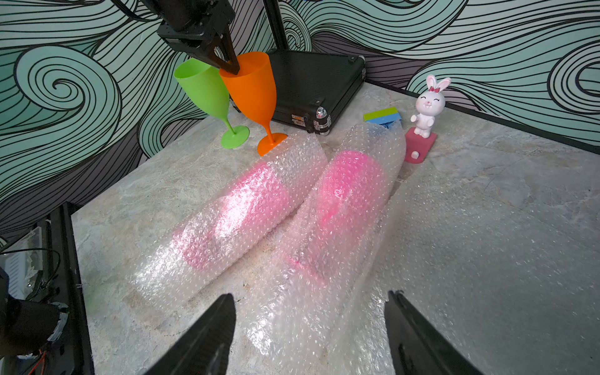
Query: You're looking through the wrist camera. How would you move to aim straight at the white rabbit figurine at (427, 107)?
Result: Right: 20 cm and up: 4 cm
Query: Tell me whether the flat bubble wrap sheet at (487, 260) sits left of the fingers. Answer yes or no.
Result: No
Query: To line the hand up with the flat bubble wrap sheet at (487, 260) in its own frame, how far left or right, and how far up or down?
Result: Right: 23 cm and down: 11 cm
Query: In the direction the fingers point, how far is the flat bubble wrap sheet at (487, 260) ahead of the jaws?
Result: 14 cm
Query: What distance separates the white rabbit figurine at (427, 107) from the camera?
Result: 34 cm
